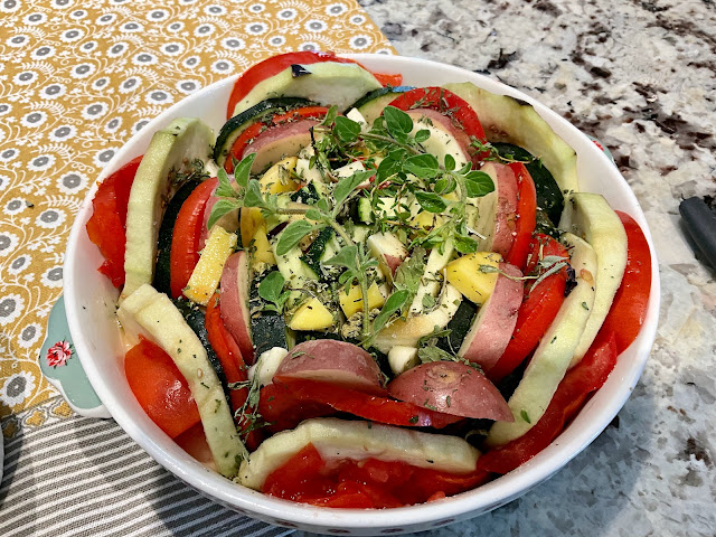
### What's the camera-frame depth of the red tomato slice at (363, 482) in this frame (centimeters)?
It's 32.4 cm away.

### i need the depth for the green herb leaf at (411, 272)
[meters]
I'd estimate 0.345 m.

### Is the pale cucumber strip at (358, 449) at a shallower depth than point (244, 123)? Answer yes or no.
yes

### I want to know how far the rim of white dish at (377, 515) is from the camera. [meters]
It's roughly 0.301 m from the lens.

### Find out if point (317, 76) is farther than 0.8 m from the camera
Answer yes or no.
no

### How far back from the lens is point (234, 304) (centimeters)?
34.4 cm.

